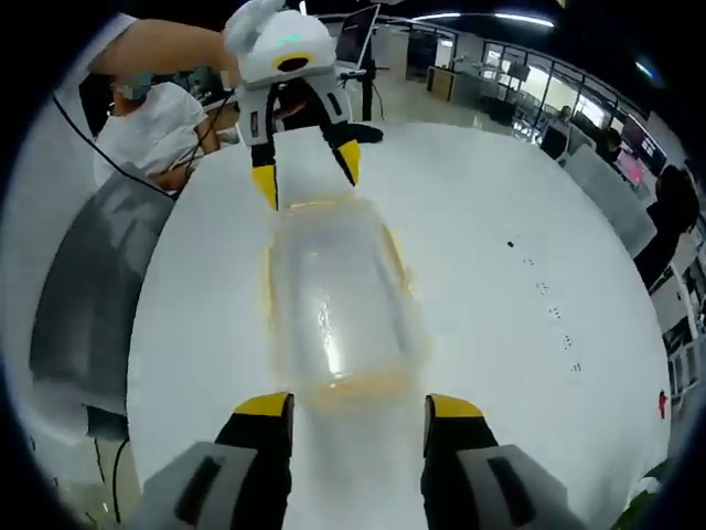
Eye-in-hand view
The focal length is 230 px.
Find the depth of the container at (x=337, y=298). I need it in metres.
Approximately 0.251m.
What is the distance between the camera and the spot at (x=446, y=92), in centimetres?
Approximately 312.0cm.
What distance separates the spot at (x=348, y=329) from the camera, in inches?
Approximately 9.1in.
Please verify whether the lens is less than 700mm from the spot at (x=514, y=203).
Yes.
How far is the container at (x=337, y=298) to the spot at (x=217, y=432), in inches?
Approximately 7.8in.
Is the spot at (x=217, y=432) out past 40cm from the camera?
No.
